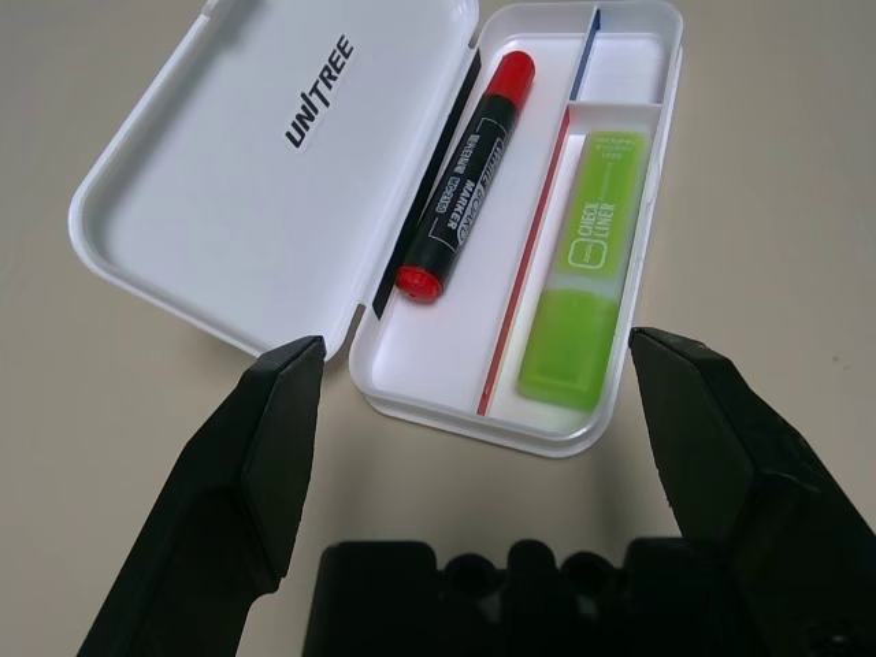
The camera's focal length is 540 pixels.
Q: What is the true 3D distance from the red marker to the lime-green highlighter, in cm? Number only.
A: 6.0
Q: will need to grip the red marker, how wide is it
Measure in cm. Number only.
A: 1.7
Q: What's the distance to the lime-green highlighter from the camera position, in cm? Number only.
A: 18.1
